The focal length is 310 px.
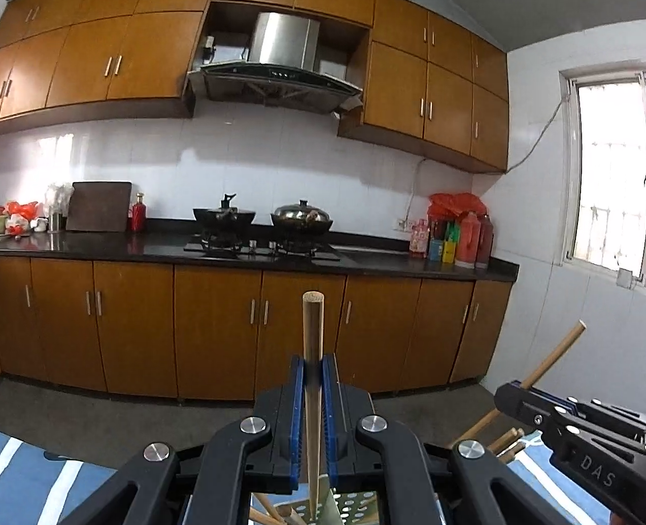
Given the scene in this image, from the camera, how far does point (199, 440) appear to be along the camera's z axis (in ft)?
3.67

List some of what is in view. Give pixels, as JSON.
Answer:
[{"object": "wooden chopstick", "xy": [313, 330]}]

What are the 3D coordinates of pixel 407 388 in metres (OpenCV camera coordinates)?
(0.496, 0.724, 1.676)

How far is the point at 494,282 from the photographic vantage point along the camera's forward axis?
170.4 cm

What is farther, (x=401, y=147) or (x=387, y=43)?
(x=401, y=147)

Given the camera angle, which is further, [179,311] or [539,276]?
[539,276]

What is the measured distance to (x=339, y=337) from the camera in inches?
57.90

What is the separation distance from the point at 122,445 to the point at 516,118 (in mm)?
2914

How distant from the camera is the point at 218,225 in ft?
4.59

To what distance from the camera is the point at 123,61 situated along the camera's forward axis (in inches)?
42.46

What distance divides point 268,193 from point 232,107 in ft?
1.90

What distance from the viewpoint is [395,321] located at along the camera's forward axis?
1.54 metres

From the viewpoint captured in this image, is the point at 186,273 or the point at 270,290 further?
the point at 270,290

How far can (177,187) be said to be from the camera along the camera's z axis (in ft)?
5.37

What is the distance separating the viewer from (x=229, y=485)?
5.2 centimetres

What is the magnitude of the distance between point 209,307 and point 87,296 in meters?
0.58

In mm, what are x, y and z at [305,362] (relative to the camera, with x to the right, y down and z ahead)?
(-6, 38, 114)

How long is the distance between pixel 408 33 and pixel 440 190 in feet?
3.70
